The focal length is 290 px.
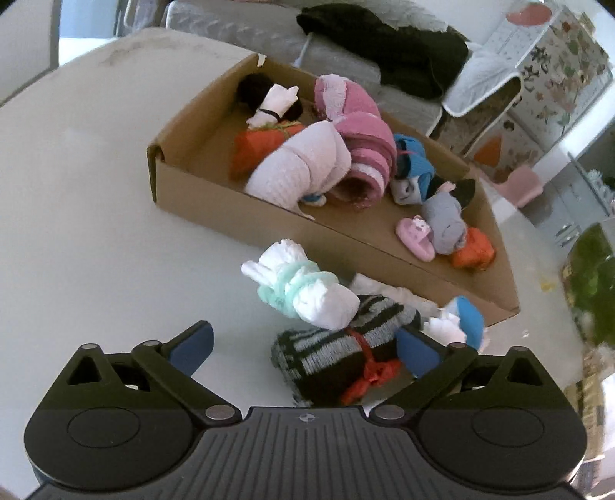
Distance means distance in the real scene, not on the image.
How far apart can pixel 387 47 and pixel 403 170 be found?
92.4 cm

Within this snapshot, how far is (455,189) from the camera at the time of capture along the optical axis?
0.936 ft

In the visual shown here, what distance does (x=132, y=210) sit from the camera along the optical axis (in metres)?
0.170

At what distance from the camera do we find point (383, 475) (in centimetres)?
4.0

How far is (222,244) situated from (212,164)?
0.243 ft

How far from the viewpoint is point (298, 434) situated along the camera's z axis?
0.052 metres

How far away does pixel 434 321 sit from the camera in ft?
0.512

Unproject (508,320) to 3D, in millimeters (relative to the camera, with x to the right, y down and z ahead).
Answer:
(243, 72, 280)

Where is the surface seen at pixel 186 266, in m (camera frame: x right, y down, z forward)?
(-0.075, 0.004, 0.168)

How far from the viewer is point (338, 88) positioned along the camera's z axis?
0.240 m

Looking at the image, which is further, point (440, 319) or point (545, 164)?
point (545, 164)

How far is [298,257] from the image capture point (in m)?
0.149

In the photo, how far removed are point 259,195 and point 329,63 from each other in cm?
93.5

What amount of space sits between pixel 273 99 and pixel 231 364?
0.221 m

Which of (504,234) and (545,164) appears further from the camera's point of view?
(545,164)

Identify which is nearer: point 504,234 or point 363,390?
point 363,390

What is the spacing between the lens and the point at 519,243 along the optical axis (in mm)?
412

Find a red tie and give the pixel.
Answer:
(373,372)
